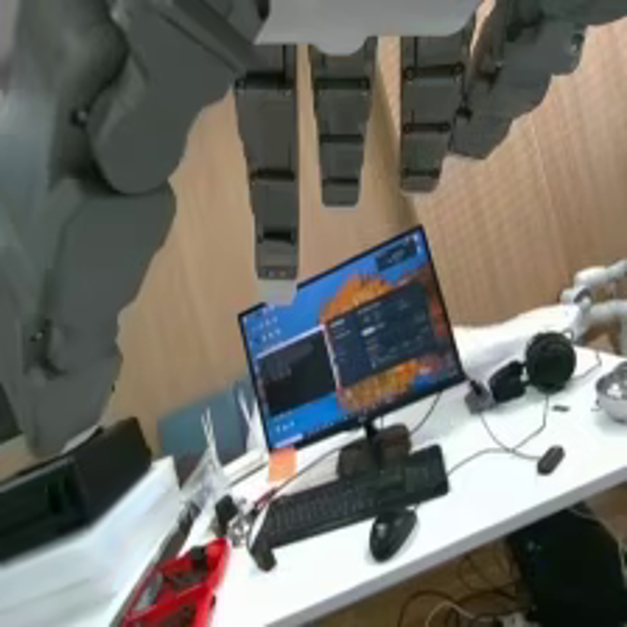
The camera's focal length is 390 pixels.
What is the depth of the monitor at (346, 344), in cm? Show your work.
Physical size ≈ 53.7 cm
Opposite edges: (256, 383), (444, 302)
Size in pixels = √((444 − 256)² + (383 − 302)²) = 205 px
Depth = focal length × physical size ÷ size in pixels = 390 × 53.7 ÷ 205 = 102.2 cm
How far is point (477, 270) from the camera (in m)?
2.514
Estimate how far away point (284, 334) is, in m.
1.079
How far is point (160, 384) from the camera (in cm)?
281.3
